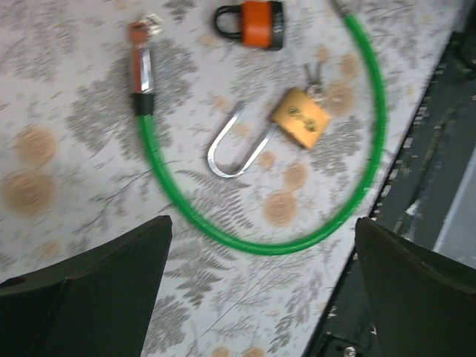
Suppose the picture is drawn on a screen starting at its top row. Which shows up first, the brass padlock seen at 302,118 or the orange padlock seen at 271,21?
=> the orange padlock
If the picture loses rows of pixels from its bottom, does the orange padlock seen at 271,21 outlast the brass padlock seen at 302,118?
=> yes
